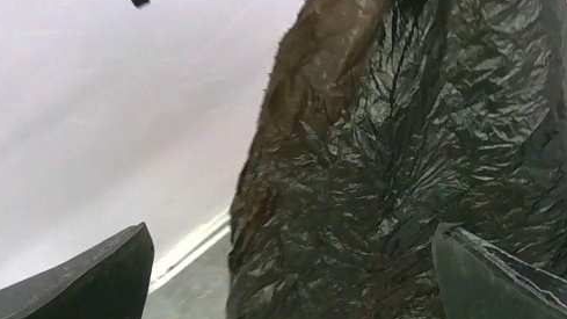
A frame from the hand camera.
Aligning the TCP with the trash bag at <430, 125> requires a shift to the right.
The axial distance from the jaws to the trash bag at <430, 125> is 4 centimeters.
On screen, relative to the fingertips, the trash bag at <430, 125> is higher.
